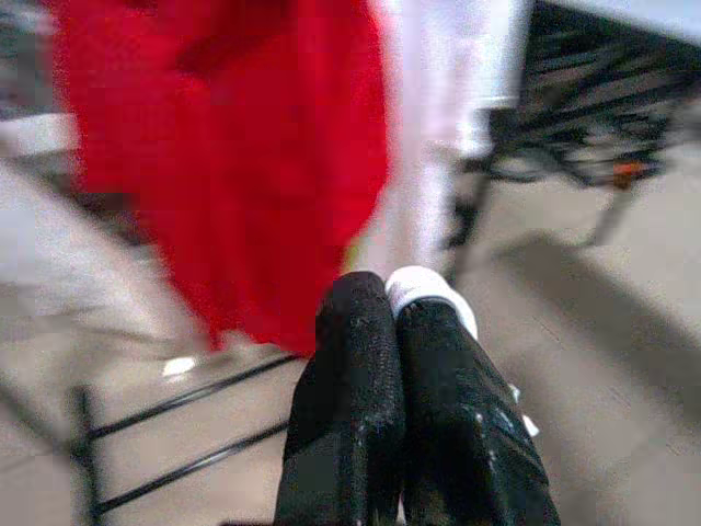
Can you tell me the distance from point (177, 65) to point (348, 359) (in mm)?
452

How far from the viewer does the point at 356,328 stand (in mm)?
70

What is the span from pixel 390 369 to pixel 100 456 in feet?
3.036

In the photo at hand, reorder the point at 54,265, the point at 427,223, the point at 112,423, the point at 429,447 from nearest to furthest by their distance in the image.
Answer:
the point at 429,447, the point at 54,265, the point at 427,223, the point at 112,423

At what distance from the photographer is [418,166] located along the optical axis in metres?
0.546

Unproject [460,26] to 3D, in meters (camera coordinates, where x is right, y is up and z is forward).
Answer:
(0.104, 0.238, 0.435)

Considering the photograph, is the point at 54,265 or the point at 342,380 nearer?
the point at 342,380

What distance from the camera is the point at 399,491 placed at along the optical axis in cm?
6.4

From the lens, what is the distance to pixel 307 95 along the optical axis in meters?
0.403

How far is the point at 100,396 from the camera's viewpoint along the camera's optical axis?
2.863ft

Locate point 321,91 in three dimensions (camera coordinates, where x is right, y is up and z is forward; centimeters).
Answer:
(-3.1, 15.7, 39.6)

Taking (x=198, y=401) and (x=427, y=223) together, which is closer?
(x=427, y=223)

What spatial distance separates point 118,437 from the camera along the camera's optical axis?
81.1 cm

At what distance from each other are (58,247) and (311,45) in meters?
0.263

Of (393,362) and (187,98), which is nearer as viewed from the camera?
(393,362)

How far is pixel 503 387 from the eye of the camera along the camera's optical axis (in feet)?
0.216

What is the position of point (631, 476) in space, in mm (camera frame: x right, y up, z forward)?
(506, -387, 805)

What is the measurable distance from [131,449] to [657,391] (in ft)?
3.433

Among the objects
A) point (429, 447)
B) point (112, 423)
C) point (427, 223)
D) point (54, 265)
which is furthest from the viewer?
point (112, 423)

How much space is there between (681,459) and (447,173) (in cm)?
74.6

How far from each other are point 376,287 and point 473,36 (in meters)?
0.435

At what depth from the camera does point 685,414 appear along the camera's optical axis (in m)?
0.880

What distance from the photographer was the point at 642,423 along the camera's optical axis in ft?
2.841
